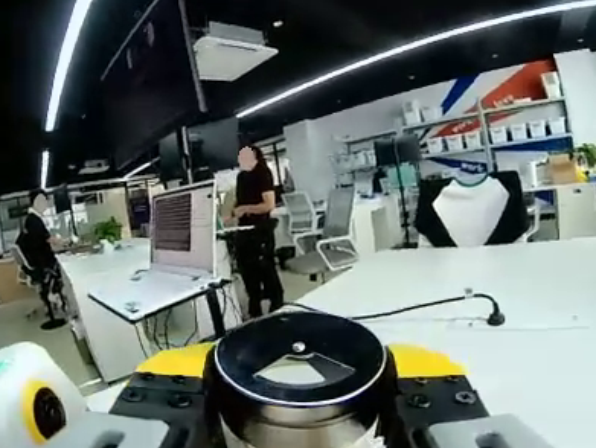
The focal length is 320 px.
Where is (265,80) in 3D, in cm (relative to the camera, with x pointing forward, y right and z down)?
(443.3, -48.1, -213.9)

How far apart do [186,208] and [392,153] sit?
11.110 feet

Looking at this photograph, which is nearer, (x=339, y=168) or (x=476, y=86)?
(x=476, y=86)

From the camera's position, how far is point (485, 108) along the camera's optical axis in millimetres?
4093

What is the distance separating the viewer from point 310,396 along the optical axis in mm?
74

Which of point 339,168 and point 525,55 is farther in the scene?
point 339,168

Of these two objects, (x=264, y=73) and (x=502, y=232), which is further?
(x=264, y=73)

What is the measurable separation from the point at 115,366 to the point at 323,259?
1580 millimetres

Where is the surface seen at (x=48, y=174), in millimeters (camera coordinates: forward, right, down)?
(4976, -5036, -900)

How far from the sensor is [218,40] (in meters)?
2.54

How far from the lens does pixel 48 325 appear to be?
107.01 inches

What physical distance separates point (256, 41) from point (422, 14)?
77.67 inches

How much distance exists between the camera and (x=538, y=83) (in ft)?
11.49

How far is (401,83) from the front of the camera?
5.14 meters

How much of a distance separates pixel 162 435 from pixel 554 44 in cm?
559.2

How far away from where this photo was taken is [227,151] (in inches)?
78.58

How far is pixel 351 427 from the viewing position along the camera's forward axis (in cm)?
7.7

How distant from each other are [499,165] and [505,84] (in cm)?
134.4

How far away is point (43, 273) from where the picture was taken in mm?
2852

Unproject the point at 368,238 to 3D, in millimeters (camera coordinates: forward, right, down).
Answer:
(3684, 814, 173)

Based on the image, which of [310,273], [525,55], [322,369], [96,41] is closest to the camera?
[322,369]

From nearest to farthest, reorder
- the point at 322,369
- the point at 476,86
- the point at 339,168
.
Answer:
the point at 322,369 < the point at 476,86 < the point at 339,168

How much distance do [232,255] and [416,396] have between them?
96.15 inches
